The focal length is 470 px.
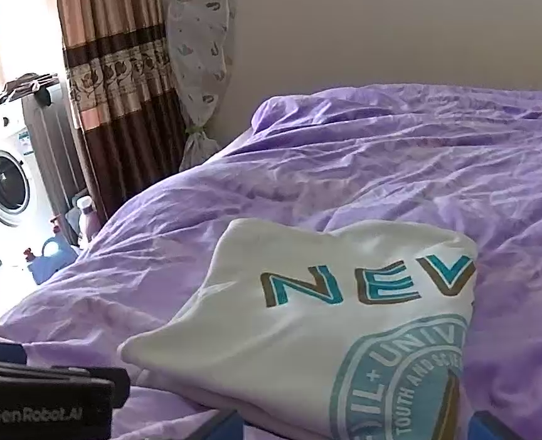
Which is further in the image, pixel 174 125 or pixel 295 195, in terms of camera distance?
pixel 174 125

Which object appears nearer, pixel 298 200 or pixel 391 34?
pixel 298 200

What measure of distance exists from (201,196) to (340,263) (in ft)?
1.003

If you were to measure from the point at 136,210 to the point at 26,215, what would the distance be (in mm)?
1722

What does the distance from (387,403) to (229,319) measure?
0.437 ft

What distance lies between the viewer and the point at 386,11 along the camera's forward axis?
1.857 metres

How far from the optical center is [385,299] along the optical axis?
384mm

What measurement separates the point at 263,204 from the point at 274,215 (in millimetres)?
37

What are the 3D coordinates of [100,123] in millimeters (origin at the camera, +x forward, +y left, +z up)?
(1675, 645, 376)

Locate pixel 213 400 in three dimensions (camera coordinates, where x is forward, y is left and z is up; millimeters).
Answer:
(302, 42, -120)

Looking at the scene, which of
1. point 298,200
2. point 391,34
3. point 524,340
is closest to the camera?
point 524,340

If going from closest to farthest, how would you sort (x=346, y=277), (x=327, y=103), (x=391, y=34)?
(x=346, y=277)
(x=327, y=103)
(x=391, y=34)

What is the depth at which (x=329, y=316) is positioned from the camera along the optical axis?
34.6cm

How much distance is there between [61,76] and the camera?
5.976 feet

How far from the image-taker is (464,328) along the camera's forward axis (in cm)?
33.6

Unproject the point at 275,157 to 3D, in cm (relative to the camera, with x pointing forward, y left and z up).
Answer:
(81.3, -0.5, 10.9)

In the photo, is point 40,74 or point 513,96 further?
point 40,74

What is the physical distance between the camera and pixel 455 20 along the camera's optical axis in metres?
1.764

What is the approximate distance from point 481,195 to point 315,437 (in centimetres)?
45.4

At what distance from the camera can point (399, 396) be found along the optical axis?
28.2 cm

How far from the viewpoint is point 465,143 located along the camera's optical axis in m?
0.847

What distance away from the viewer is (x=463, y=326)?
13.30 inches

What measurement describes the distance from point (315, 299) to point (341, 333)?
0.061 m
